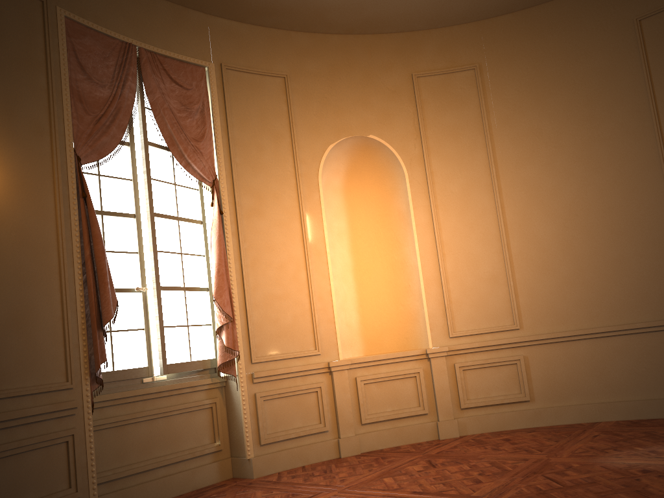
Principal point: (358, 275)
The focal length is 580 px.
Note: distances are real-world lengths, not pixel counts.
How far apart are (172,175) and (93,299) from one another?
4.87ft

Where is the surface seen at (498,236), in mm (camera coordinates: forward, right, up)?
(5893, 1432, 402)

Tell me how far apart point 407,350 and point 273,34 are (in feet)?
11.5

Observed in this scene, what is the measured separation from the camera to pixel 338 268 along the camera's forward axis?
6.05m

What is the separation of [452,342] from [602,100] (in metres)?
2.81

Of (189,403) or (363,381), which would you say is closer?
(189,403)

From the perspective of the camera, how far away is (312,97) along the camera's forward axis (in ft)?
19.2

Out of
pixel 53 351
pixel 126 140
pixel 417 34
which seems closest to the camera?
pixel 53 351

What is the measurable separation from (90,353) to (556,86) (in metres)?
4.98

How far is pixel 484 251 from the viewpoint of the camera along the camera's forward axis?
19.3ft

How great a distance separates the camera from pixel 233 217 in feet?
17.1

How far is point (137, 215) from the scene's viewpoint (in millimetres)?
4777

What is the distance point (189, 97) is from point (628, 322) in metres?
4.56

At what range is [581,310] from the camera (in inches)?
222

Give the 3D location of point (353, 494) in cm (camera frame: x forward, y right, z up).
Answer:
(399, -4, -152)

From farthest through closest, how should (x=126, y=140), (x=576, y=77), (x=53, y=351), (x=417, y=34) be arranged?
(x=417, y=34), (x=576, y=77), (x=126, y=140), (x=53, y=351)

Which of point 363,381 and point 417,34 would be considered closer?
point 363,381

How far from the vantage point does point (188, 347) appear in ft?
16.0

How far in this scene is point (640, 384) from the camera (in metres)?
5.40

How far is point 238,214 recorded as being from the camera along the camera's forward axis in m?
5.23

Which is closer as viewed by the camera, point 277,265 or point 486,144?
point 277,265

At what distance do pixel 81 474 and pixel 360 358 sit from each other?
8.54 feet

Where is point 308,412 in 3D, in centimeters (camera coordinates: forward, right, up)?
(531, -46, -126)
